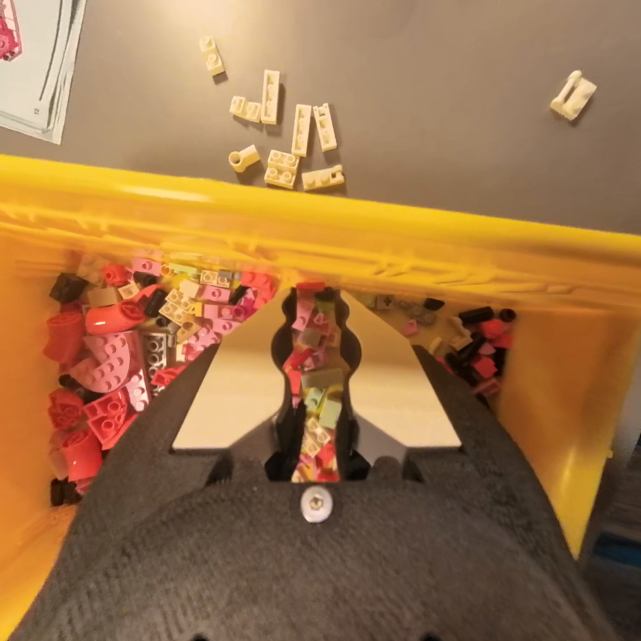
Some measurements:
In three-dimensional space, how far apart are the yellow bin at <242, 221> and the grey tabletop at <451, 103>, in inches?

roughly 5.9 inches

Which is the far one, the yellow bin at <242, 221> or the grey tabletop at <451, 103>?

The grey tabletop is further.

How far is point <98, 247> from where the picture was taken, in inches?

It's roughly 5.2 inches from the lens.

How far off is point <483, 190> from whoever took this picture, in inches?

I'd say 5.8 inches.

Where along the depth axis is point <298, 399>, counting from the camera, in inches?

Depth: 6.3 inches.

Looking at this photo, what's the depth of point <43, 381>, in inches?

Close to 6.2 inches.

